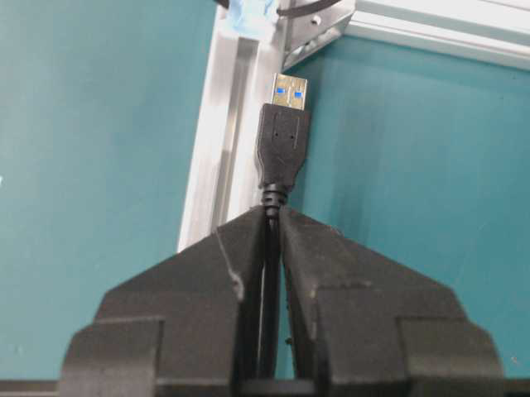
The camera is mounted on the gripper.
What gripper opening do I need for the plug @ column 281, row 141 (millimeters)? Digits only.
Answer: 15
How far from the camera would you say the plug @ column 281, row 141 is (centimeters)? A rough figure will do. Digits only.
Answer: 16
